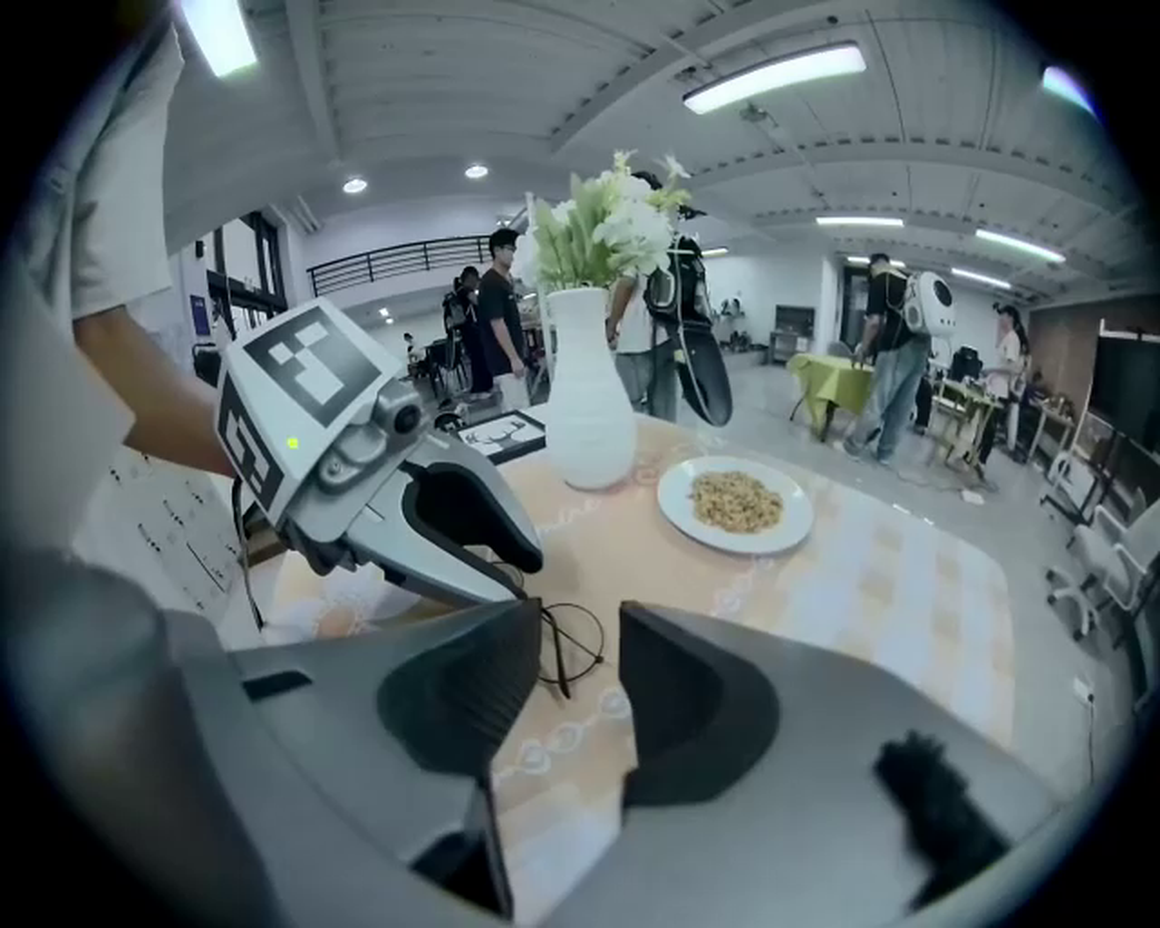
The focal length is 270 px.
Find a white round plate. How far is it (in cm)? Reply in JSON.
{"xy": [675, 492], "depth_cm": 27.2}
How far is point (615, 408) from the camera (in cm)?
26.1
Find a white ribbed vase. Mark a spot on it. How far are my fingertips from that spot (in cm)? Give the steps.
Where the fingertips would meet: pixel (569, 593), depth ≈ 10.7 cm
White ribbed vase: pixel (589, 417), depth ≈ 25.7 cm
Forward = object depth - fingertip depth = 25.7 - 10.7 = 15.0 cm
Right of the fingertips ≈ 1.0 cm
Down from the fingertips ≈ -9.9 cm
Distance = √(forward² + right² + down²) = √(15.0² + 1.0² + (-9.9)²) = 18.0 cm
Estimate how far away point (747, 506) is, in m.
0.227
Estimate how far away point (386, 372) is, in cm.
12.4
